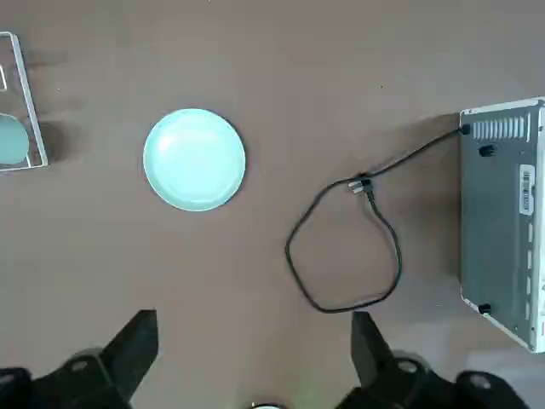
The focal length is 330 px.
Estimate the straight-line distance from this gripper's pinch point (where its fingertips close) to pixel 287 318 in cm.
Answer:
56.0

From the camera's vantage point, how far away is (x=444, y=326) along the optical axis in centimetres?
68.7

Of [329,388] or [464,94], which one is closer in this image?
[464,94]

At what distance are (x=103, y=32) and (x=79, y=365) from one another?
64.9 cm

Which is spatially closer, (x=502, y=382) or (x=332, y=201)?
(x=502, y=382)

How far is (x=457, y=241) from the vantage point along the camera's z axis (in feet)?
2.157

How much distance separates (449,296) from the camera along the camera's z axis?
2.218 ft

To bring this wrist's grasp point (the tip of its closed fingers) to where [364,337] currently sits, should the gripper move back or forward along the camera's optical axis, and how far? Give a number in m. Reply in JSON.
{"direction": "back", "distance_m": 0.039}

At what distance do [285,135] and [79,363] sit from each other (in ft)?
1.846

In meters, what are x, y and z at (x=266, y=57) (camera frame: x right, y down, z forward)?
(-0.013, -0.275, 0.596)

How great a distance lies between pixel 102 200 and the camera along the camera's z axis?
2.069ft

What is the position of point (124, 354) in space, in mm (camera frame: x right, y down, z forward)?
(-51, 49, 111)

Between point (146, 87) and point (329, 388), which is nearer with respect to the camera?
point (146, 87)

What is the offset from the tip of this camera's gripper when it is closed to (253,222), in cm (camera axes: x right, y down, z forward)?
(-3.2, -2.4, 49.4)

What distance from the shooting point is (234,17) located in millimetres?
581

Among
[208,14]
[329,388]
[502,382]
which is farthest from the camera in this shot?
[329,388]

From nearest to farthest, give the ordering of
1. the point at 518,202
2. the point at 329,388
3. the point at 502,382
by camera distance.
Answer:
the point at 502,382
the point at 518,202
the point at 329,388

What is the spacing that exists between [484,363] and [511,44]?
636 mm

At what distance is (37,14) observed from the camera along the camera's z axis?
572mm

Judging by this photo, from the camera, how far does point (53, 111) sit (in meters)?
0.599

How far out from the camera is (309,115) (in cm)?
61.5

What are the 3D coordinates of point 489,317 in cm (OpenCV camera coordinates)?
(36.9, 18.5, 56.1)

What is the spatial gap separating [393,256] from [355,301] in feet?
0.393

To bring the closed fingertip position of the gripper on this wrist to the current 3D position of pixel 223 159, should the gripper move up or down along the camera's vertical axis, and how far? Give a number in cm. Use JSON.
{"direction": "up", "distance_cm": 14.3}

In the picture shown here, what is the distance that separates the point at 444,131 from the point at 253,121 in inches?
14.23

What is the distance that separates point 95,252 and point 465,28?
0.807 m

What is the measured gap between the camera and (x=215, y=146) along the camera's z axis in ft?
2.013
